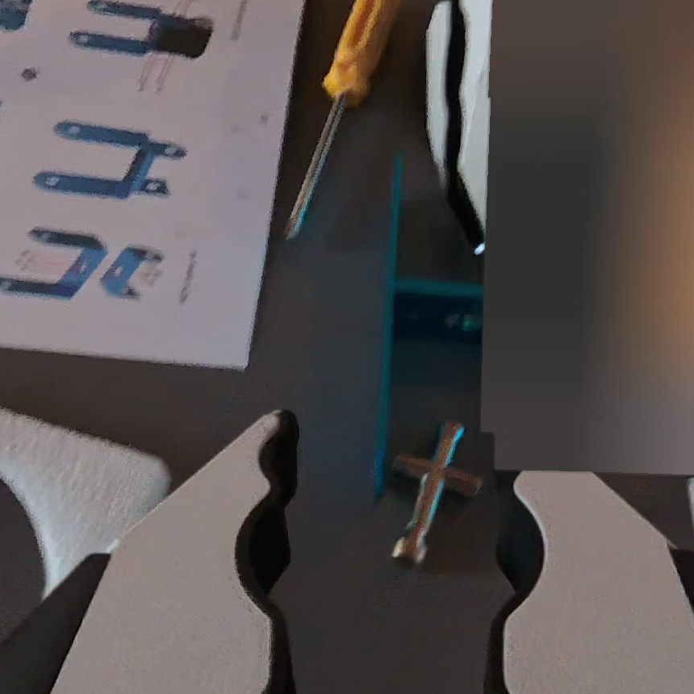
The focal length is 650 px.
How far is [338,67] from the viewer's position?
276 millimetres

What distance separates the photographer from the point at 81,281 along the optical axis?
231 millimetres

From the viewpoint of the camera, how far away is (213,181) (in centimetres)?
25.5

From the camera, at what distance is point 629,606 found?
75 millimetres

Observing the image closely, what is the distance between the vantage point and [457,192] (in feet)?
0.760

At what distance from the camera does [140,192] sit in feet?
0.826

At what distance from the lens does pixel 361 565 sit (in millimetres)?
177

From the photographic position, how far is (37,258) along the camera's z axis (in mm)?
236

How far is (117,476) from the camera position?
177 millimetres
